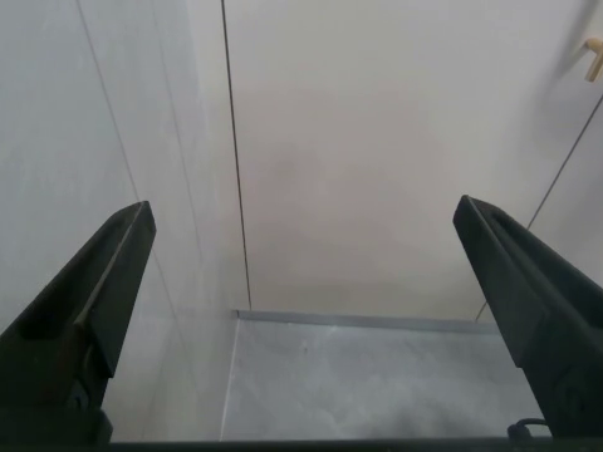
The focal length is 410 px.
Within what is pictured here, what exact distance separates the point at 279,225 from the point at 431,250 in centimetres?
23.1

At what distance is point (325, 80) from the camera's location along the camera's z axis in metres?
0.43

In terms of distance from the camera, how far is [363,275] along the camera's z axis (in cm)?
66.3

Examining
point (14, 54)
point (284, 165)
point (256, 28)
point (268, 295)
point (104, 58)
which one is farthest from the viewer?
point (268, 295)

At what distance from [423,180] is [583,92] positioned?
7.24 inches

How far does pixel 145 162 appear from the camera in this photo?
0.29 m

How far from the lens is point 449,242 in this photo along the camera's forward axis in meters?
0.61

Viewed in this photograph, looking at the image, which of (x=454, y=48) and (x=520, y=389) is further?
(x=520, y=389)

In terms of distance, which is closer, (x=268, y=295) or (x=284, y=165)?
(x=284, y=165)

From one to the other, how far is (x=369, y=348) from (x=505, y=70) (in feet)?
1.86

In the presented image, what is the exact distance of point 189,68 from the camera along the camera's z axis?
38.8 cm

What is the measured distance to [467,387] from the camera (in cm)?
77.4

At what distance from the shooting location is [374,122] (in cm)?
47.0

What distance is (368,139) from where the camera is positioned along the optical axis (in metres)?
0.49

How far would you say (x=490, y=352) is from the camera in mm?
831

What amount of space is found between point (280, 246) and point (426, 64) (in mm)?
317

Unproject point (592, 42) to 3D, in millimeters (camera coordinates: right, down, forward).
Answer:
(281, -178, 410)

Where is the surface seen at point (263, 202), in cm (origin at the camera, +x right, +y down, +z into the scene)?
(-5.3, -3.2, 55.7)

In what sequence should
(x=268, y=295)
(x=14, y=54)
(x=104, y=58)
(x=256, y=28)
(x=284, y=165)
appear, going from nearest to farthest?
1. (x=14, y=54)
2. (x=104, y=58)
3. (x=256, y=28)
4. (x=284, y=165)
5. (x=268, y=295)

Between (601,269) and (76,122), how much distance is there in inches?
29.83

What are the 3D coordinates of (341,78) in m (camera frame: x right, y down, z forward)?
(0.041, -0.155, 0.433)

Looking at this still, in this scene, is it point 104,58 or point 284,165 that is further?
point 284,165

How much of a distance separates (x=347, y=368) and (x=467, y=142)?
0.49 metres
